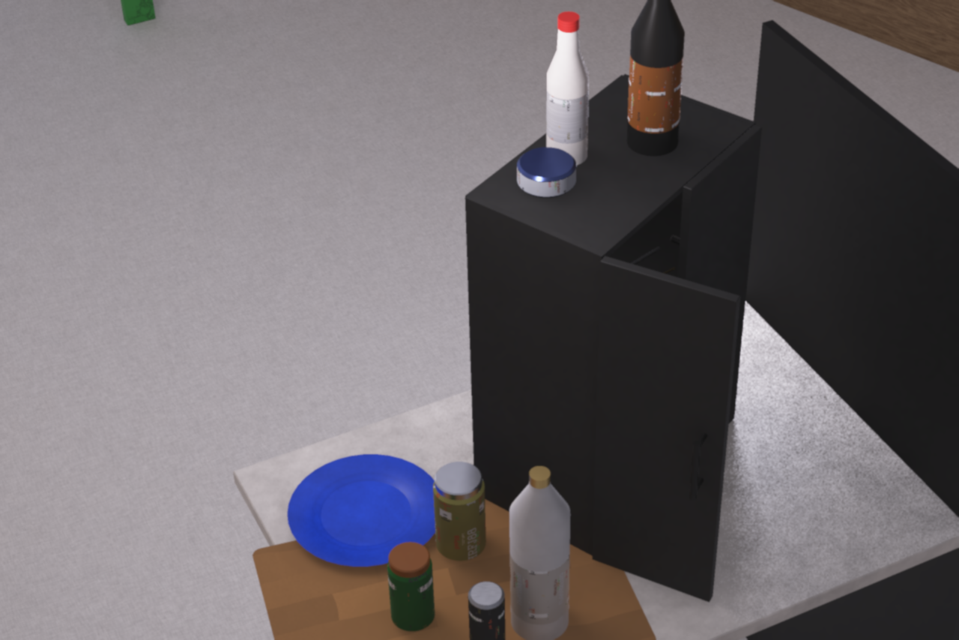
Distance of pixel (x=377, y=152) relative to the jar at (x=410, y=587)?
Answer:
Approx. 2.70 metres
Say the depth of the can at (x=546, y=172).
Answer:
Approx. 2.52 metres
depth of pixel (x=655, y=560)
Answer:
Approx. 2.72 metres
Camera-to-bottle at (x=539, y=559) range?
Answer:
Approx. 2.55 metres
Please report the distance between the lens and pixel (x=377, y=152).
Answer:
Approx. 5.16 metres
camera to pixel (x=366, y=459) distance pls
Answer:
Approx. 2.96 metres
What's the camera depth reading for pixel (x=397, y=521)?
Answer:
Approx. 2.86 metres
